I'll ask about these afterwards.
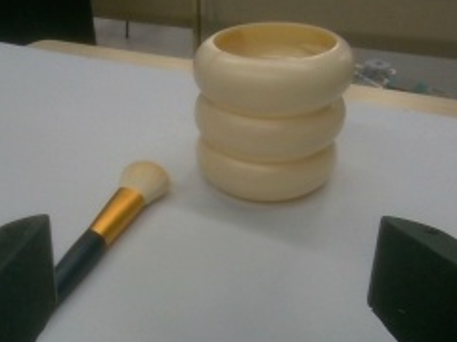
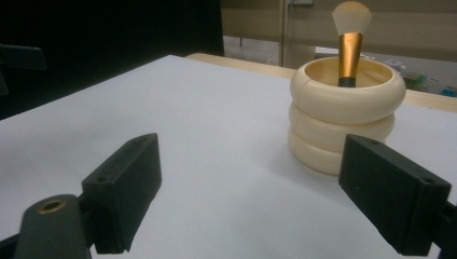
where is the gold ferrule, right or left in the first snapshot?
left
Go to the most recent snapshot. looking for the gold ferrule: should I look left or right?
right
